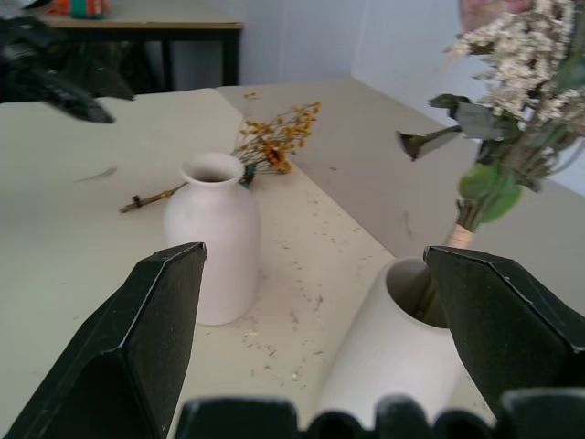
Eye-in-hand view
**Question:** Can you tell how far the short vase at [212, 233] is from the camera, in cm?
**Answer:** 26.2

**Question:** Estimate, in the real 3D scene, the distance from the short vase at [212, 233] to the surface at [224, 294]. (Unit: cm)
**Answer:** 6.3

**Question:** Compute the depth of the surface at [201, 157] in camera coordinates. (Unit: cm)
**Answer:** 28.0

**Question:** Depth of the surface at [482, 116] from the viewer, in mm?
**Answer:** 166

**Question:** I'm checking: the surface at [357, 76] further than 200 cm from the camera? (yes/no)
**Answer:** No.

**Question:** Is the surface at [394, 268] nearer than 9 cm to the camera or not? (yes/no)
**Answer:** No.

